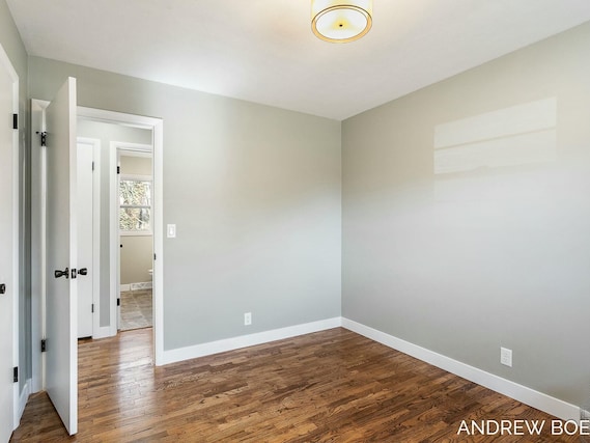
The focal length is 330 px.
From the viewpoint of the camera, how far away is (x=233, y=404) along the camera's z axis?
2384mm

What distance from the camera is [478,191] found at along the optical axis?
2.65 m

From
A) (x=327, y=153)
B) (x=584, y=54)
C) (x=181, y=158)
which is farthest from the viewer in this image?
(x=327, y=153)

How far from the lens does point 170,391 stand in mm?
2560

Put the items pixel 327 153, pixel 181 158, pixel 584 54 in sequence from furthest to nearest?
pixel 327 153 → pixel 181 158 → pixel 584 54

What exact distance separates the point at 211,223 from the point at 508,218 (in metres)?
2.55

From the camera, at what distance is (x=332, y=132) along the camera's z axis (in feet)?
13.4

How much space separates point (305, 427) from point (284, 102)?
116 inches

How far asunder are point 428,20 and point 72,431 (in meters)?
3.31

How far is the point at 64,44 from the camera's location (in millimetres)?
2379

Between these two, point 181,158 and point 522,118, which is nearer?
point 522,118

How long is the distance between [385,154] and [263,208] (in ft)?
4.63

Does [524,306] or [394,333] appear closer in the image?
[524,306]

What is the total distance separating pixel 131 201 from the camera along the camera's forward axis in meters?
6.32

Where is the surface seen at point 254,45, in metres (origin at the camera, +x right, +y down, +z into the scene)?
(-0.29, -1.25, 2.36)

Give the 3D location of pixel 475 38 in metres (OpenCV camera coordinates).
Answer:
(1.22, -1.24, 2.25)

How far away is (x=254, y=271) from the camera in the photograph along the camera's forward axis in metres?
3.54

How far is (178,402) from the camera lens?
241 centimetres

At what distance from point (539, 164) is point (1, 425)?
3602mm

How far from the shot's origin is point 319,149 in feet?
13.1

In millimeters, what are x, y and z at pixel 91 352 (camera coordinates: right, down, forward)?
(-2031, 1306, 3355)

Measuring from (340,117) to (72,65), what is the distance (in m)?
2.69

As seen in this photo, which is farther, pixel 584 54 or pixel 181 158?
pixel 181 158
